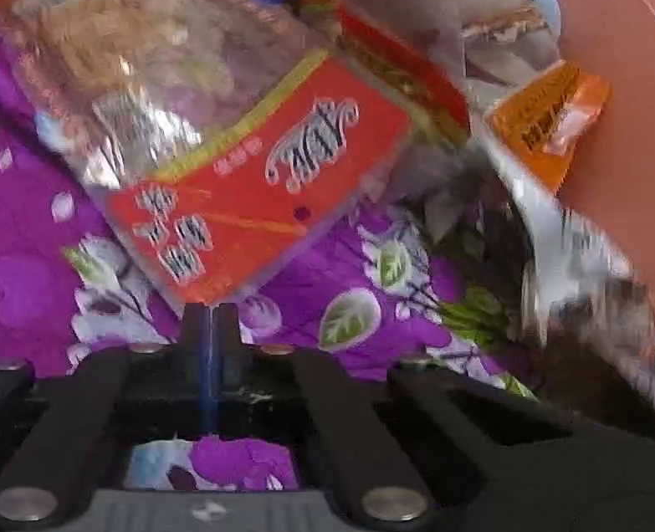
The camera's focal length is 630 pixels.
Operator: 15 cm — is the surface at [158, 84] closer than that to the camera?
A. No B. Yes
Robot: A
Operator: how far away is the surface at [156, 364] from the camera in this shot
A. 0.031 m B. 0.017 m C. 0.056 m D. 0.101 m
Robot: D
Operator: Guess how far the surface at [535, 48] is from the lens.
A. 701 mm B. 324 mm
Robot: B
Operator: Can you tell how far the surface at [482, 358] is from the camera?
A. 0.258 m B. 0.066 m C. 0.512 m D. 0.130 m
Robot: A
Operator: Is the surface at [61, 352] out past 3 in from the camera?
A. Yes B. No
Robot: A
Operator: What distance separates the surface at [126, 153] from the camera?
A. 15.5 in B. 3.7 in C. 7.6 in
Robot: C
